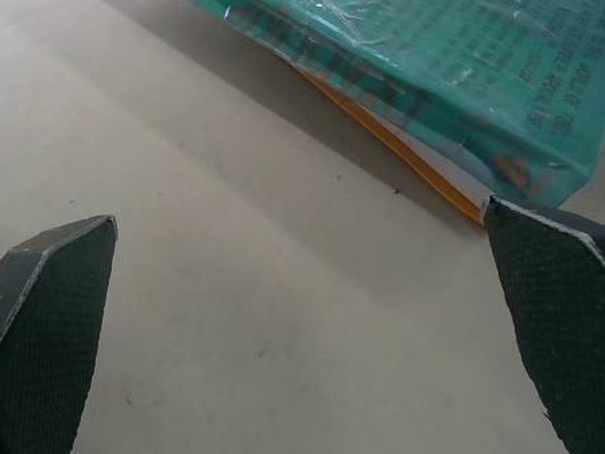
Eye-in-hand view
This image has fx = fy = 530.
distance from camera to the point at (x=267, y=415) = 13.2 cm
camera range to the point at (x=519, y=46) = 18.7 cm
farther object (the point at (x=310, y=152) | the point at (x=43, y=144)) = the point at (x=310, y=152)
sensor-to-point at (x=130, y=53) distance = 19.6 cm
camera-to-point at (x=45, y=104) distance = 16.9 cm
